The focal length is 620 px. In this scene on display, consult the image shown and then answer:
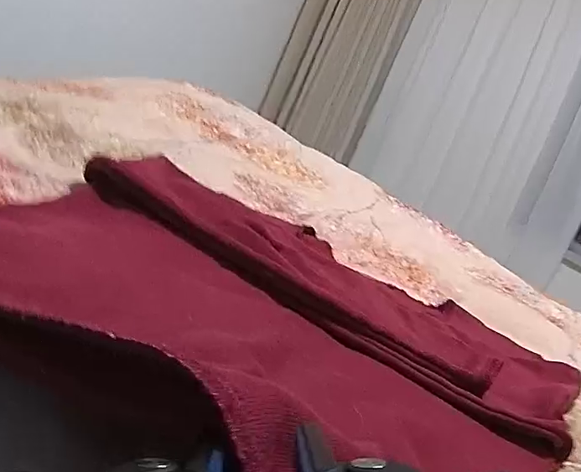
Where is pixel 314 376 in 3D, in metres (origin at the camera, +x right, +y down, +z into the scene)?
(0.014, 0.078, 0.343)

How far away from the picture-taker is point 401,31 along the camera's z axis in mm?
2834

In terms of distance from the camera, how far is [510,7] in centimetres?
262.4

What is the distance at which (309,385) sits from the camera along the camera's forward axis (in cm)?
32.1

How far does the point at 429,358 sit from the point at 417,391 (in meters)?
0.037

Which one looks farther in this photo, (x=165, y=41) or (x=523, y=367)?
(x=165, y=41)

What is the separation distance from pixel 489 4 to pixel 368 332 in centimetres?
264.8

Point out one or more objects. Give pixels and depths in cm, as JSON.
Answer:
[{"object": "long strip", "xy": [298, 263], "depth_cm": 49.2}, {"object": "maroon garment", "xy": [106, 280], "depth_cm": 33.5}]

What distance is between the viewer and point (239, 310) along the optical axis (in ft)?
1.281

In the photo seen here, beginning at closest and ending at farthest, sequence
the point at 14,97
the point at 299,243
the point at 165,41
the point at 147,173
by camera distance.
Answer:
the point at 147,173 < the point at 299,243 < the point at 14,97 < the point at 165,41

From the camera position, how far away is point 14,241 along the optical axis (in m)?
0.325

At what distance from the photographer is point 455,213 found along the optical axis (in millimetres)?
2774

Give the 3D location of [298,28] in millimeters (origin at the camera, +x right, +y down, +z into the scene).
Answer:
(43, -1033, 2995)

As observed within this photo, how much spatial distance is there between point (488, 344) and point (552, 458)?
0.532ft

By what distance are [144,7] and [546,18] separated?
1.741 meters

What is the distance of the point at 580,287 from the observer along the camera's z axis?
258.6 cm

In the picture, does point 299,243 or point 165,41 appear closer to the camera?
point 299,243

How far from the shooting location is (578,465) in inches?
15.49
